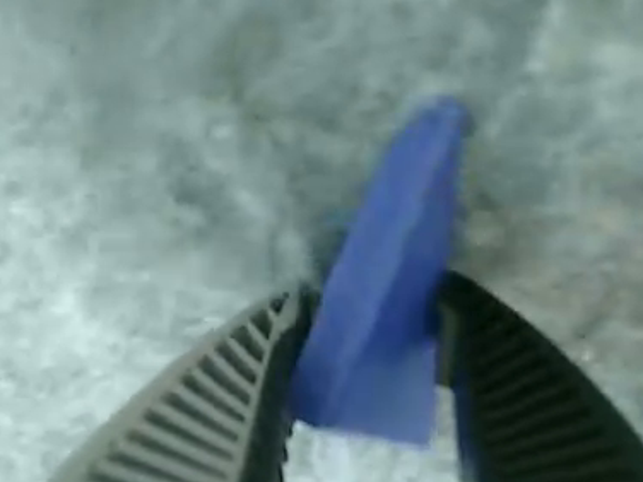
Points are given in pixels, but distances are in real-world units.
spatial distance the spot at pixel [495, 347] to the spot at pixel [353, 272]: 2.2 centimeters
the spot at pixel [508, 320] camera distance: 10.8 centimeters
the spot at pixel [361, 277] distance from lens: 10.0 centimeters
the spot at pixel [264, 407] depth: 9.9 centimeters
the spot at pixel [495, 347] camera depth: 10.3 centimeters
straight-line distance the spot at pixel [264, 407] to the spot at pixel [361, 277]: 2.0 centimeters
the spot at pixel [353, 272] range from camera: 10.0 centimeters
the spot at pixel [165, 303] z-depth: 11.6 centimeters
